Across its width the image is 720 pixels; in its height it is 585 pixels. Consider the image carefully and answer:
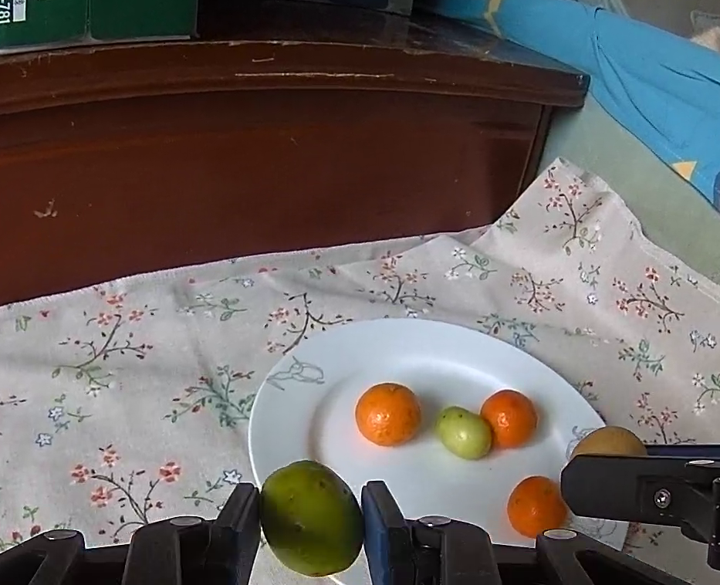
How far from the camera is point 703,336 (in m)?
0.353

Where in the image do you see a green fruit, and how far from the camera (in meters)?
(311,518), 0.133 meters

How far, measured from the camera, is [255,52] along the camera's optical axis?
29.8 centimetres

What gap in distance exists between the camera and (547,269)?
1.532 ft

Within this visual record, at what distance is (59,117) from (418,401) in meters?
0.250

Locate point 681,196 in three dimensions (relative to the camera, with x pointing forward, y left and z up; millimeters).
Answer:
(363, -229, 74)

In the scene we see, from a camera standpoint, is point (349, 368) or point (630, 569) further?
point (349, 368)

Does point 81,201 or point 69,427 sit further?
point 81,201

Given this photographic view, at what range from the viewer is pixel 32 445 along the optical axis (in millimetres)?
252

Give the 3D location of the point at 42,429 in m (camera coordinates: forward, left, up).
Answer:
(0.262, 0.165, -0.069)

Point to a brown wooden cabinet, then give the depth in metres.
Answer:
(238, 165), 0.353 metres

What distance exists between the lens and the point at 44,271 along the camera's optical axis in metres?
0.326

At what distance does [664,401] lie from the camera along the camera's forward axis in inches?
14.49

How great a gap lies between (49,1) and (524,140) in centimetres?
36.2

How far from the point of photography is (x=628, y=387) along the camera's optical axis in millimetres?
374

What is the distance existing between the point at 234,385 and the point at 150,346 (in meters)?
0.059

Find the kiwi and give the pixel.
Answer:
(606,443)

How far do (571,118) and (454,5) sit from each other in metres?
0.199

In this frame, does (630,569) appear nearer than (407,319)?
Yes

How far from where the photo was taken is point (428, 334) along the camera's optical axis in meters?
0.360

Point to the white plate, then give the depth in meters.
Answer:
(299, 435), 0.277 meters

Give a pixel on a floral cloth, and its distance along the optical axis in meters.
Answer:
(6,412), 0.265 meters
